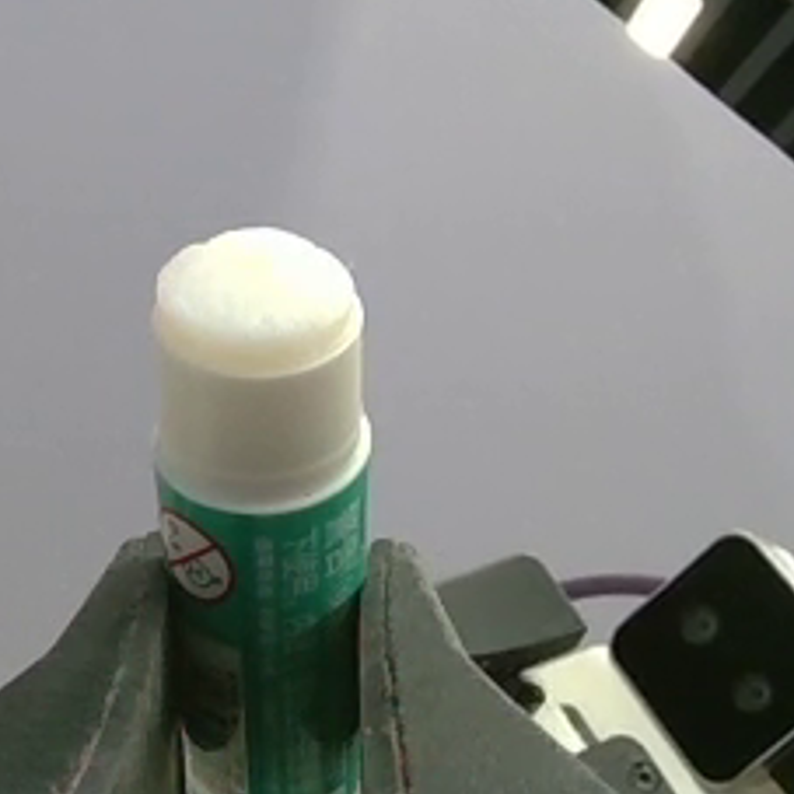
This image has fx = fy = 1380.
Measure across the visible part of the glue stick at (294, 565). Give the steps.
Actual size ~ 1.9 cm
Endpoints: (171, 568), (366, 564)
Size in pixels = sqrt((366 - 171)**2 + (568 - 564)**2) = 195 px
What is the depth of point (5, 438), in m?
0.865
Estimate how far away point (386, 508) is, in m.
0.855
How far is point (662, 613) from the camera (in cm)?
30.0
